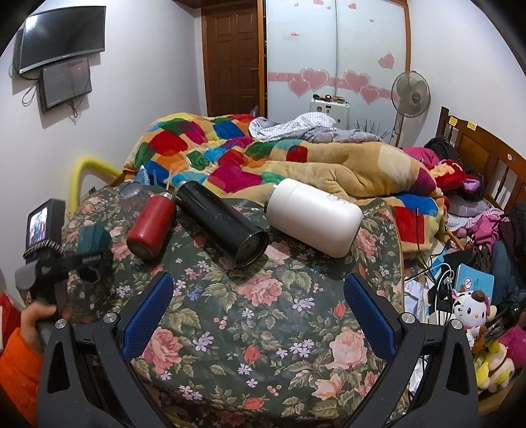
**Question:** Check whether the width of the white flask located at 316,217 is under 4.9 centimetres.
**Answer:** No

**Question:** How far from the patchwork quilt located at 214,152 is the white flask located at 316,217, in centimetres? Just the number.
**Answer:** 69.3

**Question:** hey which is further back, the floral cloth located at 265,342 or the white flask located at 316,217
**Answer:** white flask

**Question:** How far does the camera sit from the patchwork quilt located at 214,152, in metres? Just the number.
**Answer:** 0.841

